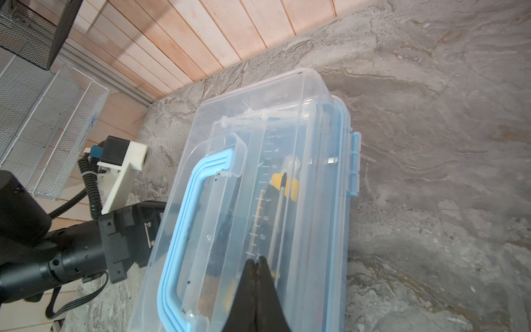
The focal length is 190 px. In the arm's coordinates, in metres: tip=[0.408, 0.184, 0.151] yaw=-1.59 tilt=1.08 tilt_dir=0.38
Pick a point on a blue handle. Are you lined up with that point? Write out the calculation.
Blue handle: at (216, 163)
Where the gripper would land, going straight down: (327, 266)
Gap right in the picture ≈ -0.041 m
Gap up in the picture ≈ 0.074 m
Picture right, in the arm's axes = (cos(yaw), sin(yaw)) = (cos(-1.59), sin(-1.59)) = (-0.019, -1.000)
Picture up, in the arm's axes = (-sin(yaw), cos(yaw)) = (1.000, -0.019)
Move = gap right × picture right + gap up × picture up = -0.041 × (-0.019, -1.000) + 0.074 × (1.000, -0.019) = (0.075, 0.040) m
New position = tip + move = (0.408, 0.184) + (0.075, 0.040) = (0.483, 0.224) m
Length of the move = √(0.075² + 0.040²) = 0.085 m
Lined up (within 0.02 m)? 0.085 ≥ 0.02, so no
